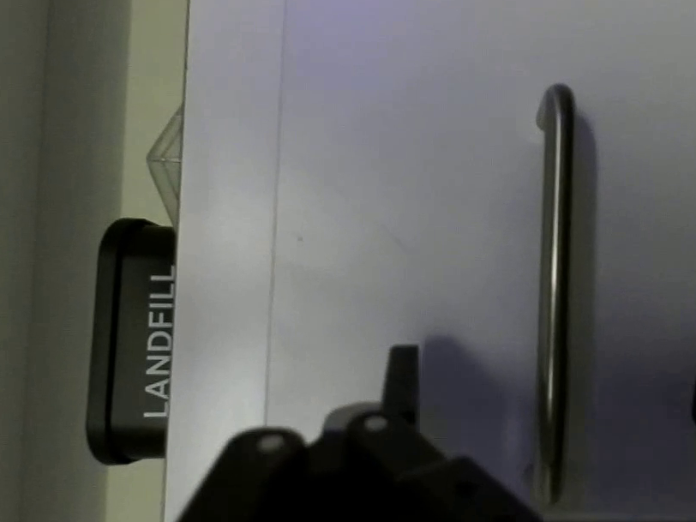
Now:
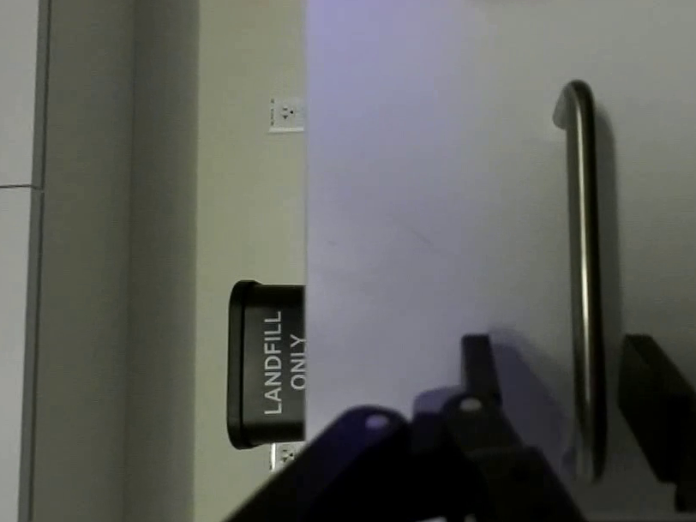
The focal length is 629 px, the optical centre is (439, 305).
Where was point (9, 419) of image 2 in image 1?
out of view
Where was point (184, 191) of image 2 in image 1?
[108, 113]
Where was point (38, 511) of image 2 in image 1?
out of view
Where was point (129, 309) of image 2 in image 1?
[31, 260]
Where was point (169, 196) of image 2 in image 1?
[88, 119]
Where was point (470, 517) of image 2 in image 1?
on the gripper
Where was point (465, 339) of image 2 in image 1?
moved
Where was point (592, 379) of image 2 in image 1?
moved
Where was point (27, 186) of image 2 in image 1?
out of view
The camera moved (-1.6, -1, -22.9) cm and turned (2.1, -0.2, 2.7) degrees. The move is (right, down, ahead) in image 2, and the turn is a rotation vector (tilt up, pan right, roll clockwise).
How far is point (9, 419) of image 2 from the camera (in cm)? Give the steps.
Match in image 1: out of view, so can't triangulate
Estimated depth ≈ 78.4 cm
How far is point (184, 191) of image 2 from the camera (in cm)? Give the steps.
Match in image 1: (108, 113)
Lens distortion: small
Corrected for the turn = (108, 113) rotated by (-2.1, 0.2, -2.7) degrees = (106, 154)
Disparity in x = 106 - 184 = -78 px
Pixels from centre = 106 - 439 = -333 px
Depth = (focal length × move right - pixels from centre × move ahead) / disparity = (629 × (-1.6) - (-333) × (-22.9)) / (-78) = (-1006.4 - 7625.7) / (-78) = -8632.1 / (-78) = 110.7 cm
